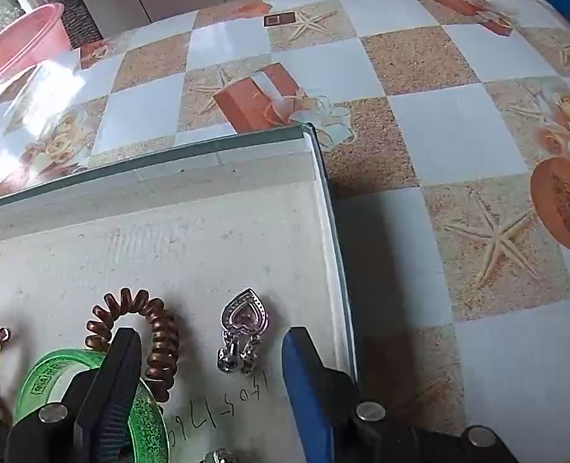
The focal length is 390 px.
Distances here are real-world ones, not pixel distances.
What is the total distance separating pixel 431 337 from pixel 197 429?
0.317ft

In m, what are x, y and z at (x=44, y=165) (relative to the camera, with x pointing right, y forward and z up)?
(-0.170, 0.240, 0.049)

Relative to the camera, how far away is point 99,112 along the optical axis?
259mm

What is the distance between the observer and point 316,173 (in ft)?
0.521

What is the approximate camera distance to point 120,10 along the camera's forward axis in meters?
1.171

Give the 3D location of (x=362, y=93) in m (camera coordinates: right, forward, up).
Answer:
(0.048, 0.218, 0.081)

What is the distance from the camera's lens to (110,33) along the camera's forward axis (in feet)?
4.098

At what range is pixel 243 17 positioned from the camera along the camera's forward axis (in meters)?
0.295

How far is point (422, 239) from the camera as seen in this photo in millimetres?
164

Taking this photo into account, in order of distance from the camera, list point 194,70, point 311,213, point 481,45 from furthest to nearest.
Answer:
point 194,70
point 481,45
point 311,213

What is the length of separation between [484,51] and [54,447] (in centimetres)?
29.1

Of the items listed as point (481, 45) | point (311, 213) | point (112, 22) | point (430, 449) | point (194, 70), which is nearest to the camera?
point (430, 449)

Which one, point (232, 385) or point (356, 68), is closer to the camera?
point (232, 385)

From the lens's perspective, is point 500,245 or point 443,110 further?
point 443,110

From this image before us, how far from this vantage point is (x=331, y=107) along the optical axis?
0.709 ft

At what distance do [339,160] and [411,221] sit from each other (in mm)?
49

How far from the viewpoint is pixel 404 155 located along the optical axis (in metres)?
0.188

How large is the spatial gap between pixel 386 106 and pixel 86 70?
0.269m

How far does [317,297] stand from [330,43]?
18.4 centimetres

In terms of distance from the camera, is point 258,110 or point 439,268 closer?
point 439,268

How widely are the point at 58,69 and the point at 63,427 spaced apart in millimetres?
383

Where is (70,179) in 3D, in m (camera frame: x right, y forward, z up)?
(-0.107, 0.175, 0.027)

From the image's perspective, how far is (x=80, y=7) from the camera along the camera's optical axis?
3.315 feet
